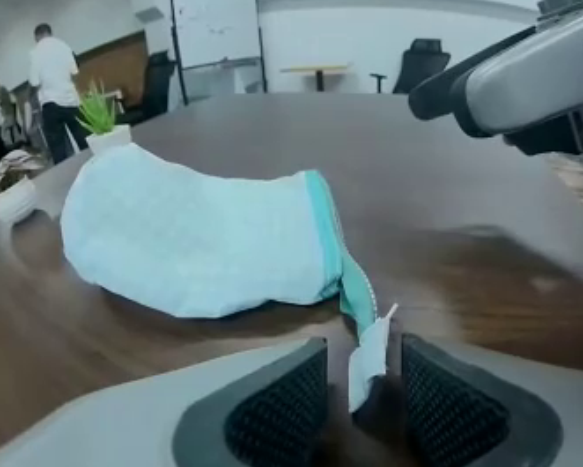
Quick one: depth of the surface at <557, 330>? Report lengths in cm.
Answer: 9.6 cm
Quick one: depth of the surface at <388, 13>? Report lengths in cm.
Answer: 202.2 cm
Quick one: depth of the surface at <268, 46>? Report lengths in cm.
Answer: 258.9 cm
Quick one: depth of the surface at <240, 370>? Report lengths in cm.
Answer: 8.0 cm
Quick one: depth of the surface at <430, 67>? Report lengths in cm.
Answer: 202.2 cm
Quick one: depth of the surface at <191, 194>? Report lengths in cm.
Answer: 19.8 cm
